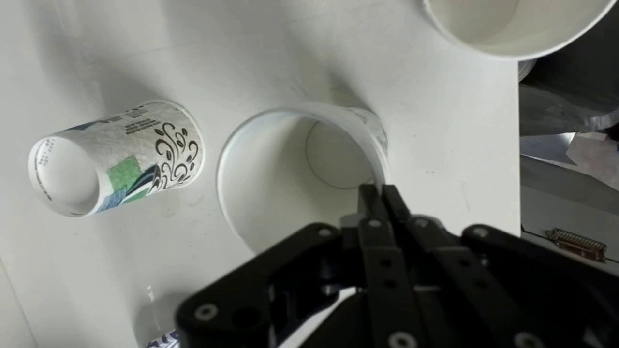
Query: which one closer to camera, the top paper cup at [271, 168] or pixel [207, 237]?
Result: The top paper cup at [271, 168].
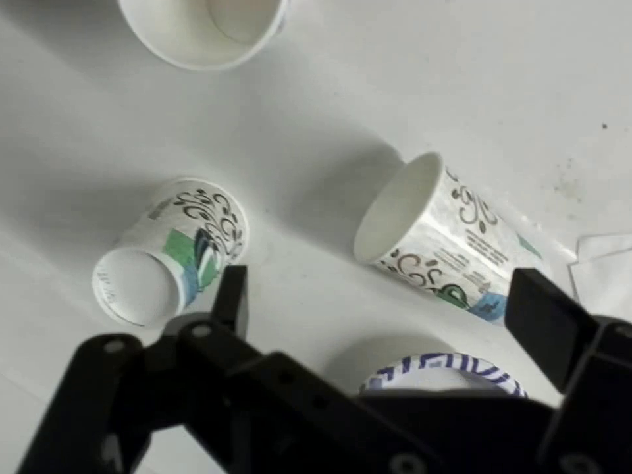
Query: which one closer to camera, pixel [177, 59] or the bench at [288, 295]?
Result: Pixel [177, 59].
